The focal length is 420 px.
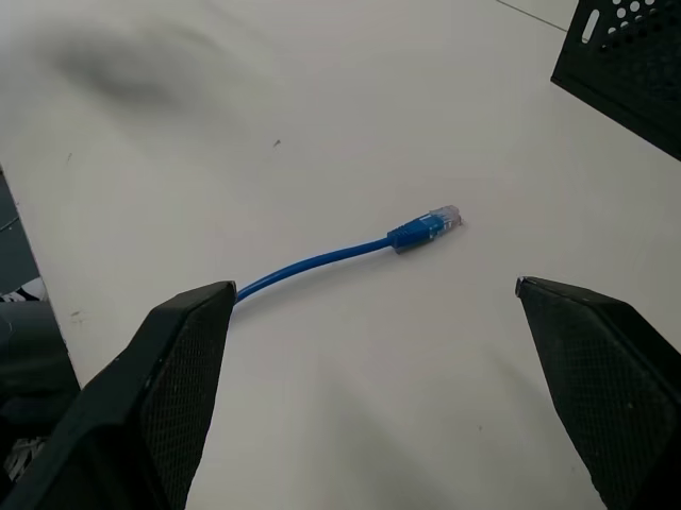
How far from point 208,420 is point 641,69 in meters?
0.29

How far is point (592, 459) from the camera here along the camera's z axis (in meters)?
0.07

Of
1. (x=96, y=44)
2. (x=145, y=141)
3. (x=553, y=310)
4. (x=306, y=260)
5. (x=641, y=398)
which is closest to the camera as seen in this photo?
(x=641, y=398)

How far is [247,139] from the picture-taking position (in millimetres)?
281

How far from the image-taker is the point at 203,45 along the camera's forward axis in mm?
345

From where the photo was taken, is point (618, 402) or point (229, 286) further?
point (229, 286)

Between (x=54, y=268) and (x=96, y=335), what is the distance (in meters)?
0.06

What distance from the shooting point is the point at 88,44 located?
37.0 cm

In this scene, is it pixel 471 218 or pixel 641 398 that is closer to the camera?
pixel 641 398

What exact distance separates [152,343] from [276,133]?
0.23 m

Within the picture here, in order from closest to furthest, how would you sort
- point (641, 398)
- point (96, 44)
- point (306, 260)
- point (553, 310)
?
point (641, 398), point (553, 310), point (306, 260), point (96, 44)

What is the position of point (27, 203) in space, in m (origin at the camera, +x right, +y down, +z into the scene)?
(-0.206, -0.035, 0.276)

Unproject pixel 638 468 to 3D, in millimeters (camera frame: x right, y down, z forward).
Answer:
(45, 32, 62)

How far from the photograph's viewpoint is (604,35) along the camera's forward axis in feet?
0.79

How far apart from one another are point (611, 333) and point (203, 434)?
74 mm

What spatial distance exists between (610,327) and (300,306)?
0.15m

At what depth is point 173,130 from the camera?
0.30 metres

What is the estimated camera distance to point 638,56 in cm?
23.4

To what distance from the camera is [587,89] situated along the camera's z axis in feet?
0.87

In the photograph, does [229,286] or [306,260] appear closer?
[229,286]

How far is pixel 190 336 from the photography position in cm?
7.3

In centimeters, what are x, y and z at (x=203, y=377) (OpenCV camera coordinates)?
(-2.5, 2.3, 7.9)
